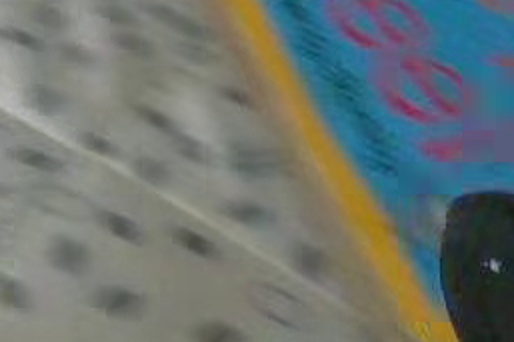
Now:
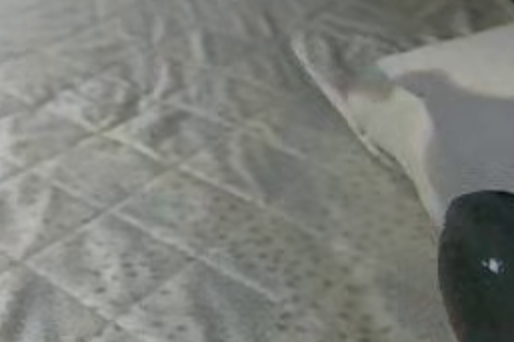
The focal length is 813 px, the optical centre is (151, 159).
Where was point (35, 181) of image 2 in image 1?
out of view
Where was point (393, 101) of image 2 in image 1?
out of view
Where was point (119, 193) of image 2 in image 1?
out of view
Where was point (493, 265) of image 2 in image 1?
on the gripper
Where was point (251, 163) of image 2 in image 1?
out of view
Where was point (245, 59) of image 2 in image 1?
out of view
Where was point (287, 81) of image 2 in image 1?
out of view
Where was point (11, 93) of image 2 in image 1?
out of view
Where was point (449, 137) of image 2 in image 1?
out of view
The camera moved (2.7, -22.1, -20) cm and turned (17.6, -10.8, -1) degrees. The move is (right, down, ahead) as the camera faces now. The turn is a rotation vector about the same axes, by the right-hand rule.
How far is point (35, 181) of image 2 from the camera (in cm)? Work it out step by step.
In image 1: out of view, so can't triangulate
Estimated depth: about 76.0 cm
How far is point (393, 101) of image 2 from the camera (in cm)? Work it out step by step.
In image 1: out of view, so can't triangulate
Estimated depth: about 76.3 cm
